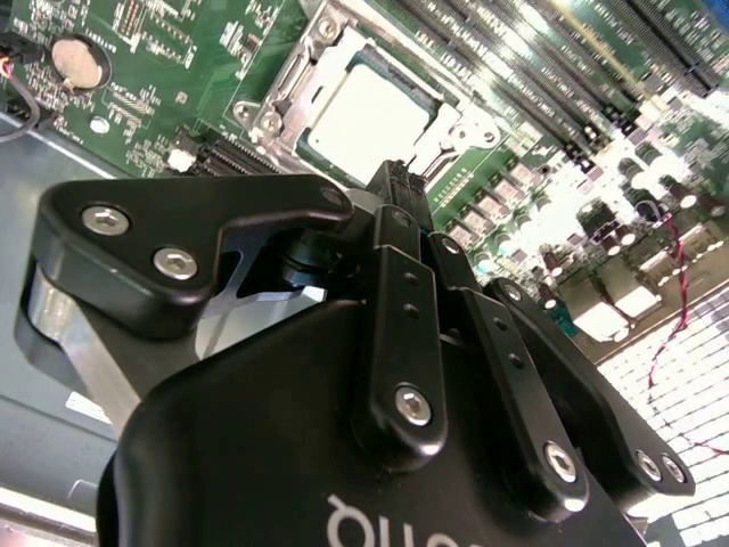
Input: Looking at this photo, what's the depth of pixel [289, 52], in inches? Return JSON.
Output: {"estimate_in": 7.4}
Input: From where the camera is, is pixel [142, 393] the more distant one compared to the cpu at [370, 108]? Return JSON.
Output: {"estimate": false}
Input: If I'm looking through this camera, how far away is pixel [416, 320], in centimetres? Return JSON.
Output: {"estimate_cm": 8.8}
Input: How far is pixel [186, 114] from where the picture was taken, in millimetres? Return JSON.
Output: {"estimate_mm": 206}
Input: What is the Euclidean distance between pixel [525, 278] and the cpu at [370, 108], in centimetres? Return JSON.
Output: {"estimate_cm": 12.8}
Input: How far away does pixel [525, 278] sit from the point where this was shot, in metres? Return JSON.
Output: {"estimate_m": 0.251}
